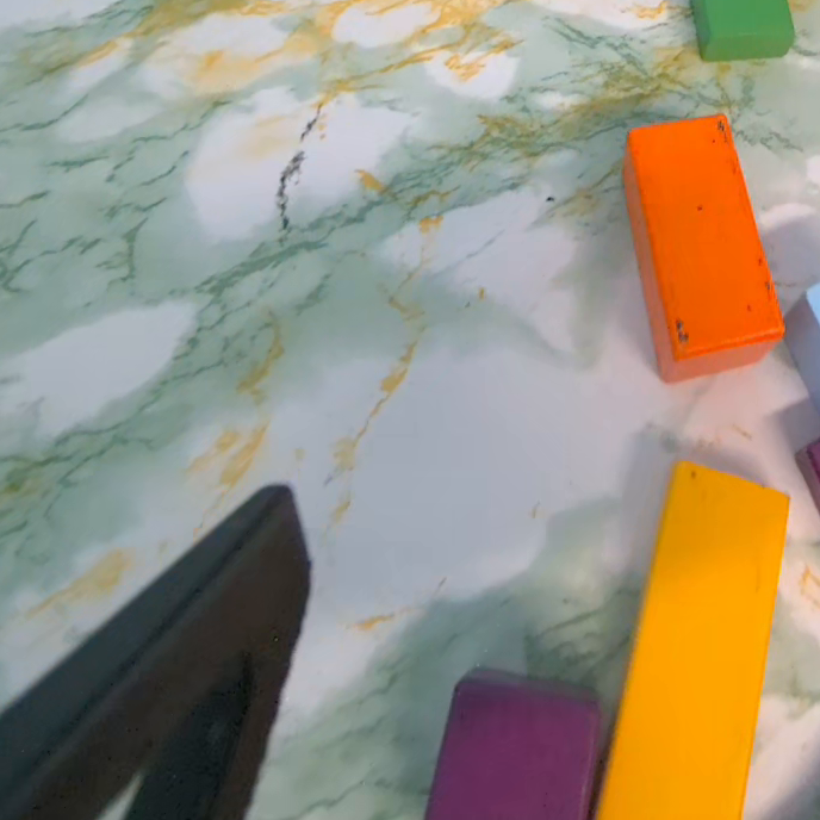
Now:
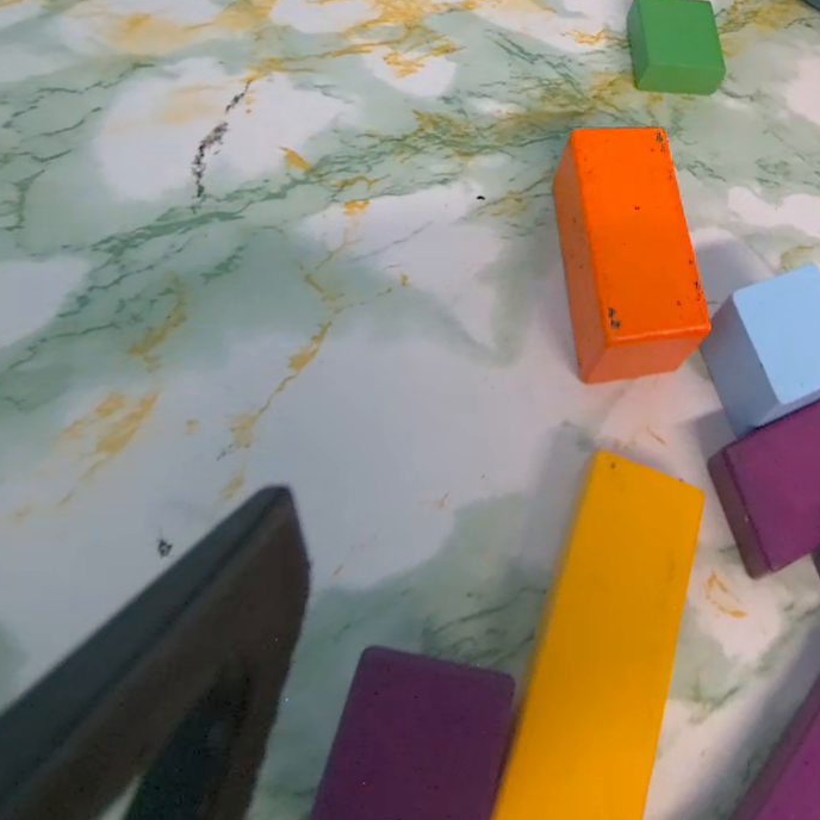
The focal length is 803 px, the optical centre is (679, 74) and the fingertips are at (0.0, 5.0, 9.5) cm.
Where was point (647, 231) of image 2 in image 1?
[711, 231]
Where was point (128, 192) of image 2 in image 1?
[221, 232]
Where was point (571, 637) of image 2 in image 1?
[661, 642]
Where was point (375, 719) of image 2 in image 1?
[470, 736]
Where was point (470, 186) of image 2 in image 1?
[539, 188]
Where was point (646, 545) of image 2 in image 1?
[730, 554]
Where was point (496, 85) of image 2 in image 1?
[558, 76]
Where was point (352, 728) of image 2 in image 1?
[451, 744]
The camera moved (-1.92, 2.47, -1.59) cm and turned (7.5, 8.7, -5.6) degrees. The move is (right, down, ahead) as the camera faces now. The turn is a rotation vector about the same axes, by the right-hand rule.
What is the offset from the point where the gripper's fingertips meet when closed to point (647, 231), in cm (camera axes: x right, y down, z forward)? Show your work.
In image 1: (711, 231)
Lens distortion: small
Without the rotation = (711, 231) rotated by (-7.5, -8.7, 5.6) degrees = (566, 342)
Shift in y = 342 - 231 = 111 px
Pixels from centre = 342 - 74 = 268 px
Depth = (focal length * move down - pixels from centre * move ahead) / shift = (803 * 2.47 - 268 * (-1.59)) / 111 = (1983.41 - (-426.12)) / 111 = 2409.53 / 111 = 21.7 cm
Right of the camera ~ -0.8 cm
Down from the camera ~ 4.0 cm
From the fingertips = (right, down, depth) - fingertips = (-0.8, 4.0, 21.7) - (0.0, 5.0, 9.5) = (-0.8, -1.0, 12.2) cm
Would closing now pinch that exact spot? no
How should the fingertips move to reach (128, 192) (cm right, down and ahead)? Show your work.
In image 1: (221, 232)
Lens distortion: small
Without the rotation = (221, 232) rotated by (-7.5, -8.7, 5.6) degrees = (1, 310)
Shift in x = 1 - 128 = -127 px
Pixels from centre = 1 - 679 = -678 px
Depth = (focal length * move right - pixels from centre * move ahead) / shift = (803 * (-1.92) - (-678) * (-1.59)) / (-127) = (-1541.76 - 1078.02) / (-127) = -2619.78 / (-127) = 20.6 cm
Right of the camera ~ -14.3 cm
Down from the camera ~ 2.9 cm
From the fingertips = (right, down, depth) - fingertips = (-14.3, 2.9, 20.6) - (0.0, 5.0, 9.5) = (-14.3, -2.1, 11.1) cm
Would closing now pinch that exact spot? no
